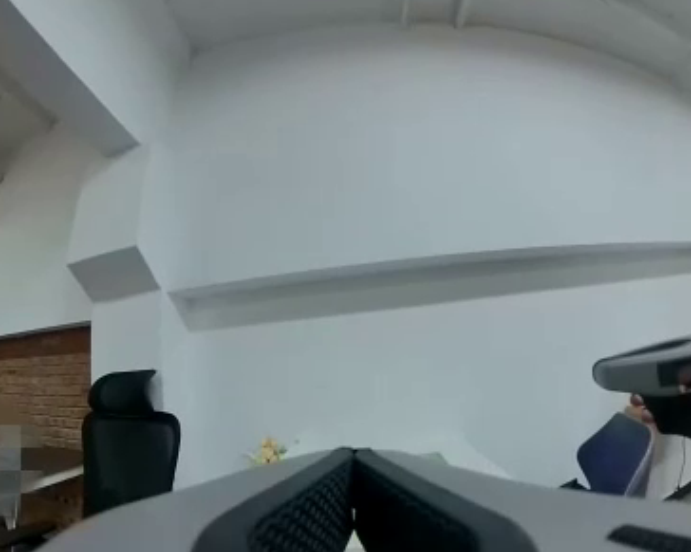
**Question:** Give me the depth of point (312,342).
**Answer:** 1109 mm

**Question:** I want to know how far point (335,133) is from the camera.
**Answer:** 1210 mm

**Question:** Identify whichever of point (522,300) and point (168,334) lies farther from the camera.
**Answer:** Point (522,300)

**Question:** Can you tell me which is farther away, point (327,251) or point (186,65)?
**Answer:** Point (186,65)

**Question:** Give the depth of point (369,382) relative to the camera.
**Answer:** 1058 mm

